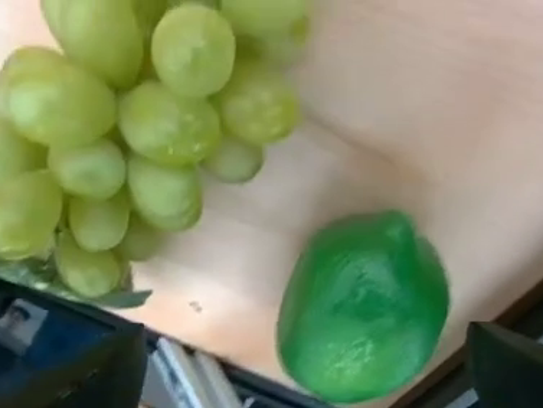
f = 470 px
How far off are the gripper fingertips from the green lime (millimeters)?
28mm
How far off are the gripper fingertips from the green grapes (millimeters)?
67mm
